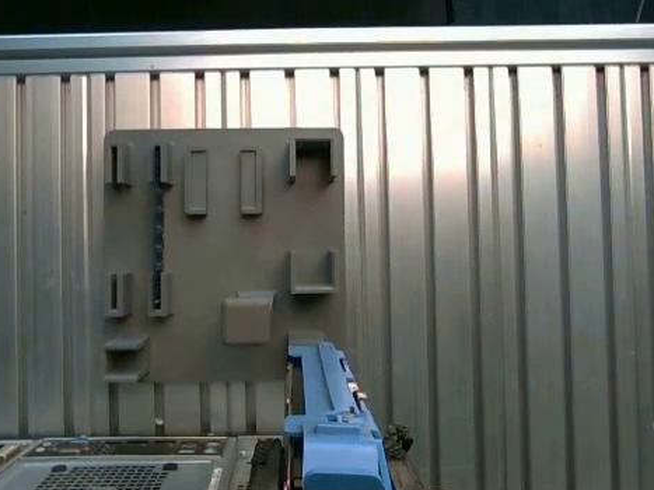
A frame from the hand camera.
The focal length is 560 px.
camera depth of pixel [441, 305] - 19.3 in.
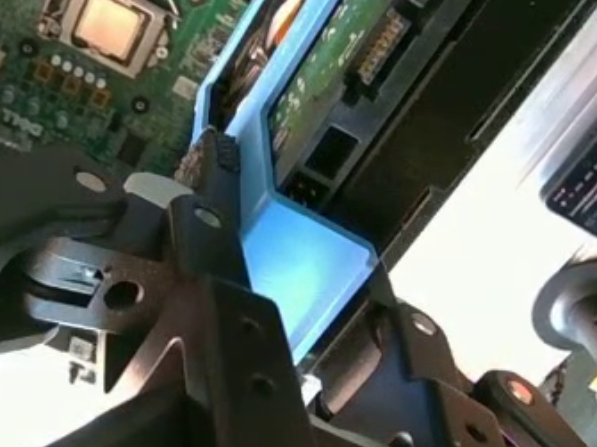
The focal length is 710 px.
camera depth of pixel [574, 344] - 22.5 in.
